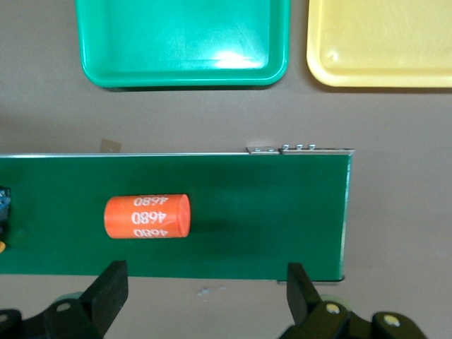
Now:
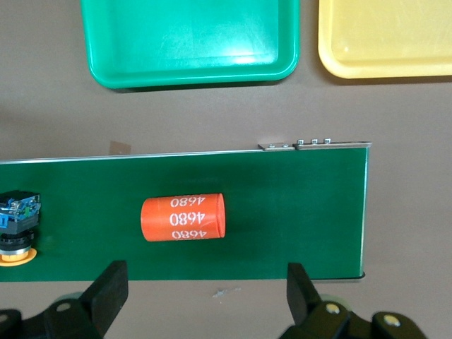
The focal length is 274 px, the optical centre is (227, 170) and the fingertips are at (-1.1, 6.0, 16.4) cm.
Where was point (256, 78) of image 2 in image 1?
[246, 82]
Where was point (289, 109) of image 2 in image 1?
[278, 113]
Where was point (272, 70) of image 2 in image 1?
[262, 75]
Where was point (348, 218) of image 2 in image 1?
[328, 222]
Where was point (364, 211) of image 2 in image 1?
[345, 216]
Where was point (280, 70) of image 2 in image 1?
[269, 76]
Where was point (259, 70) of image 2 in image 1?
[249, 75]
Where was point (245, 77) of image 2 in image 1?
[235, 81]
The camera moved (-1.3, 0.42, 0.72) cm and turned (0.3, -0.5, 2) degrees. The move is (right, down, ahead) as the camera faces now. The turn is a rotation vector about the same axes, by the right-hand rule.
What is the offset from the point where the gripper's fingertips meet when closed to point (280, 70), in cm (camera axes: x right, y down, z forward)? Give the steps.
In image 1: (269, 76)
Lens distortion: small
With the camera's turn undone = (269, 76) rotated by (-0.3, 0.5, -2) degrees = (268, 76)
Parallax in x = 268 − 280 = -12 px
Pixels from centre = 268 − 227 = 41 px
Depth = (focal length × move right − pixels from centre × move ahead) ÷ parallax = (274 × (-1.3) − 41 × 0.72) ÷ (-12) = (-356.2 − 29.52) ÷ (-12) = -385.72 ÷ (-12) = 32.1 cm
Right of the camera = (x − centre x) × depth ÷ focal length = (280 − 227) × 32.1 ÷ 274 = 6.2 cm
Down from the camera = (y − centre y) × depth ÷ focal length = (70 − 170) × 32.1 ÷ 274 = -11.7 cm
Offset = (right, down, depth) − fingertips = (6.2, -11.7, 32.1) − (-1.1, 6.0, 16.4) = (7.3, -17.7, 15.7) cm
Is that point where the fingertips would close? no
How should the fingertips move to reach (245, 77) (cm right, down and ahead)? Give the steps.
In image 1: (235, 81)
Lens distortion: small
With the camera's turn undone = (235, 81) rotated by (-0.3, 0.5, -2) degrees = (234, 82)
Parallax in x = 234 − 245 = -11 px
Pixels from centre = 234 − 227 = 7 px
Depth = (focal length × move right − pixels from centre × move ahead) ÷ parallax = (274 × (-1.3) − 7 × 0.72) ÷ (-11) = (-356.2 − 5.04) ÷ (-11) = -361.24 ÷ (-11) = 32.8 cm
Right of the camera = (x − centre x) × depth ÷ focal length = (245 − 227) × 32.8 ÷ 274 = 2.2 cm
Down from the camera = (y − centre y) × depth ÷ focal length = (77 − 170) × 32.8 ÷ 274 = -11.1 cm
Offset = (right, down, depth) − fingertips = (2.2, -11.1, 32.8) − (-1.1, 6.0, 16.4) = (3.3, -17.1, 16.4) cm
Is that point where the fingertips would close? no
